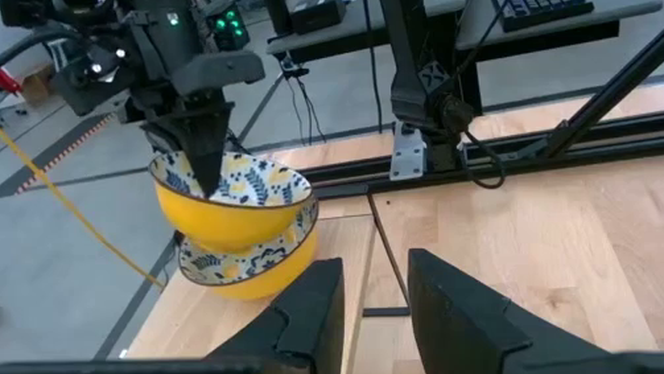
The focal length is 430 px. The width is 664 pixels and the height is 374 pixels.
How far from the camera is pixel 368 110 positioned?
8.722 feet

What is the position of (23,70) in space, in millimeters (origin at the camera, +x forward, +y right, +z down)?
(5520, -4036, -1518)

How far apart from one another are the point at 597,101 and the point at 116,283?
6.969 feet

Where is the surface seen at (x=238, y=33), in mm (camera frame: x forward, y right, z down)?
(4499, -989, -1613)

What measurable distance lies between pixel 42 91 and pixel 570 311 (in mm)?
6654

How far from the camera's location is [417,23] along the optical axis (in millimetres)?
516

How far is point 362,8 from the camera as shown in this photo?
96.7 centimetres

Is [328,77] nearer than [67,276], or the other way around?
[67,276]

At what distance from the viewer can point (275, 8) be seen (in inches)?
36.24

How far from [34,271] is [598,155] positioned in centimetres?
274.2

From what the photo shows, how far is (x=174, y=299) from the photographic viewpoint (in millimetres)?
381

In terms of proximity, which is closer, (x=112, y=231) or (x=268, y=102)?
(x=112, y=231)

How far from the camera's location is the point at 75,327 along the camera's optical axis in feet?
6.135

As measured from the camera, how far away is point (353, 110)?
2.723 metres

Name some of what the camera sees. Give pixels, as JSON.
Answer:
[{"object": "blue-white-yellow floral mini bowl", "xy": [235, 198]}]

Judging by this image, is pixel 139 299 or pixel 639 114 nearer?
pixel 639 114

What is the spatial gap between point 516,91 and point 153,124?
7.866ft

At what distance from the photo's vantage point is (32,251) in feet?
8.359
